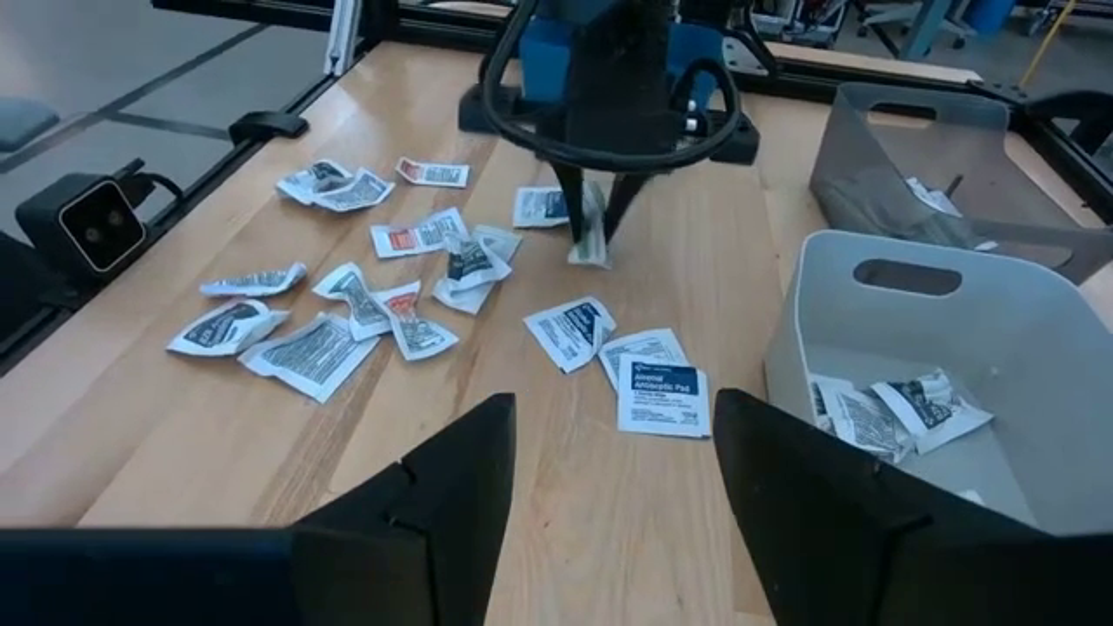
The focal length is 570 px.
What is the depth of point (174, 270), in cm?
35.2
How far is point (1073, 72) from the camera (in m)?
2.936
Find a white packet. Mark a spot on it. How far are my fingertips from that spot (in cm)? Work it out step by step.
Where the fingertips would meet: pixel (617, 409), depth ≈ 10.9 cm
White packet: pixel (310, 357), depth ≈ 30.6 cm
Ahead = object depth - fingertip depth = 30.6 - 10.9 = 19.7 cm
Right of the fingertips ≈ -14.7 cm
Down from the fingertips ≈ 0.6 cm
Straight-line distance = √(ahead² + right² + down²) = √(19.7² + (-14.7)² + 0.6²) = 24.6 cm
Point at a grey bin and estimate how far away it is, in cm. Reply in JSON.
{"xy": [979, 171], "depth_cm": 45.5}
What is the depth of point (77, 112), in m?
1.919
